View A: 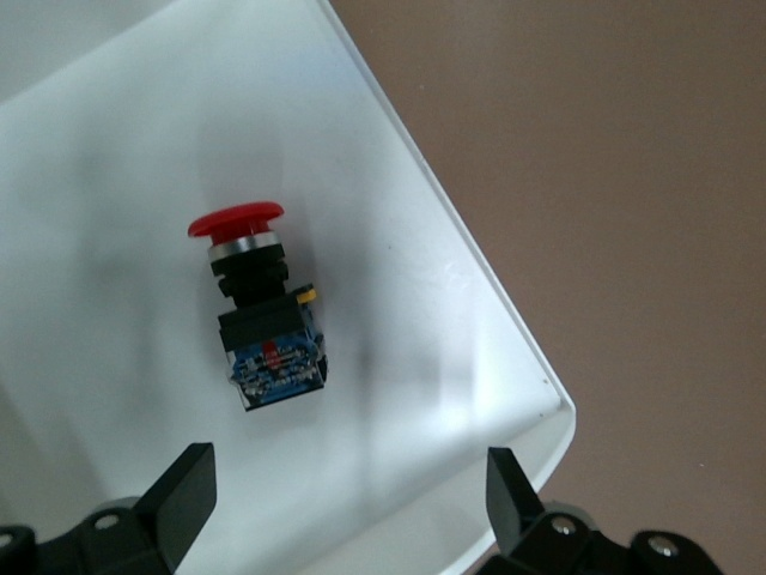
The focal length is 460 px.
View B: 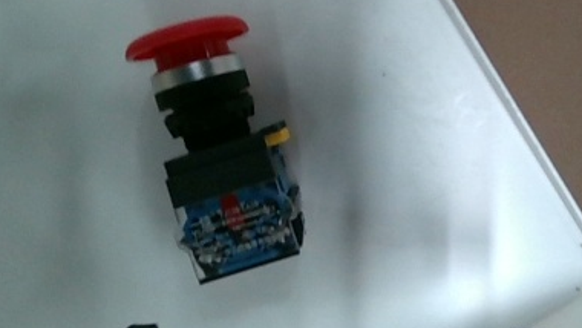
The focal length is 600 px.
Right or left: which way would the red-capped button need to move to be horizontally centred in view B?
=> right
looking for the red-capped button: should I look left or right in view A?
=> left
